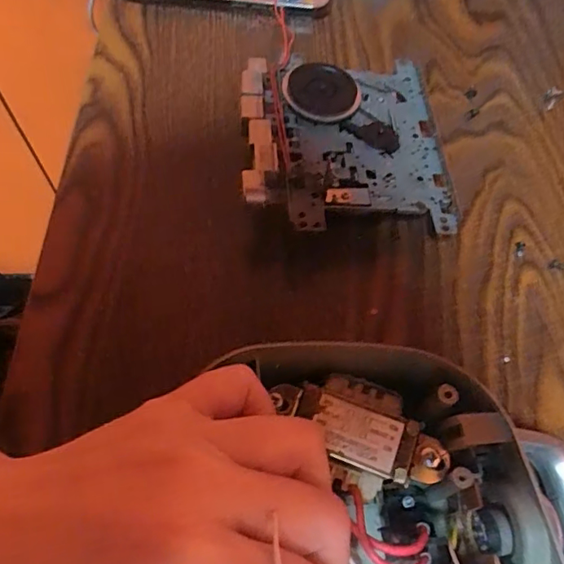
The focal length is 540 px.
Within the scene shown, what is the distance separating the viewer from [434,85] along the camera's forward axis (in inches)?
12.29

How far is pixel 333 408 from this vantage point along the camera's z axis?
18.5cm

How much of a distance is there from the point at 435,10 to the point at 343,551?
32.5 cm

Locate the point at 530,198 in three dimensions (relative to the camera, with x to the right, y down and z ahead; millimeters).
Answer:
(130, -43, 279)

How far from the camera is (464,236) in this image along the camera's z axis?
0.27m

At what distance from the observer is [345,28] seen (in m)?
0.33

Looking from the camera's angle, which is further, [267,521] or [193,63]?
[193,63]

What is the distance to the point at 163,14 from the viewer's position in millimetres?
347

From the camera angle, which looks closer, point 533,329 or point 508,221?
point 533,329

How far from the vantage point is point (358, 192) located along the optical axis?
253 millimetres

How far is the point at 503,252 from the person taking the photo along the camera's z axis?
262 mm

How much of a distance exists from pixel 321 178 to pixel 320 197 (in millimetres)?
11

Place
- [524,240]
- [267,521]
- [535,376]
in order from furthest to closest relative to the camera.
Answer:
[524,240] > [535,376] > [267,521]

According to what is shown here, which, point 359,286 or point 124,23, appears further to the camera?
point 124,23

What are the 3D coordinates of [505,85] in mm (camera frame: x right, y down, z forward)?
(131, -115, 314)

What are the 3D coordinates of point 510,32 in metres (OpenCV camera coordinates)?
(0.144, -0.157, 0.337)

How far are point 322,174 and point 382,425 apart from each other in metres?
0.12

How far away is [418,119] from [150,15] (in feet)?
0.63

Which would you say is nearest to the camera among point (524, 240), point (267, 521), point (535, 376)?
point (267, 521)

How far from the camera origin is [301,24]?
33.3 centimetres

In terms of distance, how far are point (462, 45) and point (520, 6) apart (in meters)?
0.06

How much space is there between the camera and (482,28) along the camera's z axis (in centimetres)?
33.6

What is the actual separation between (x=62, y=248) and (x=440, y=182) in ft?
0.61
